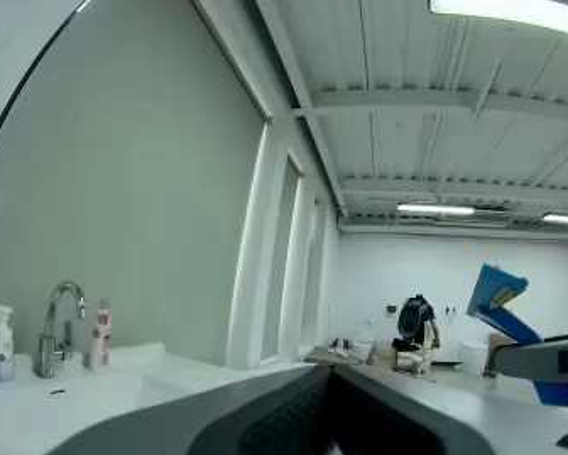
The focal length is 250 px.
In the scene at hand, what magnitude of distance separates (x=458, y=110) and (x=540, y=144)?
50.23 inches

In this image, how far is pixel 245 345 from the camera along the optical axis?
1.633 m

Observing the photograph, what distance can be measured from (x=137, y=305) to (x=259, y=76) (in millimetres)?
1622

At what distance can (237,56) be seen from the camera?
5.145 ft

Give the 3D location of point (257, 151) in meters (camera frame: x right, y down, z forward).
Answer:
(-0.215, -0.605, 2.026)

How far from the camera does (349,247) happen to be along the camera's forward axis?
168.70 inches

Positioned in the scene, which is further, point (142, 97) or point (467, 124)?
point (467, 124)

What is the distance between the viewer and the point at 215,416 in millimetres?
63

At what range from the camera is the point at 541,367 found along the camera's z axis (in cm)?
13.0

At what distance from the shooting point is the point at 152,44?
100.9cm

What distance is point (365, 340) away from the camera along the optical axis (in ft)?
11.426

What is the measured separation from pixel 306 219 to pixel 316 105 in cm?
118.0

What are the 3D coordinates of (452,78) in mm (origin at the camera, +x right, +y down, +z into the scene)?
(1281, -1220, 1614)

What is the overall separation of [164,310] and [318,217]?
8.296 feet

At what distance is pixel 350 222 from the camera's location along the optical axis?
13.979 feet

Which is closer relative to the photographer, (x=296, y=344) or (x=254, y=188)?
(x=254, y=188)

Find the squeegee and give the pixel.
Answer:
(511, 322)

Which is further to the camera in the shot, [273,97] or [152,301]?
[273,97]
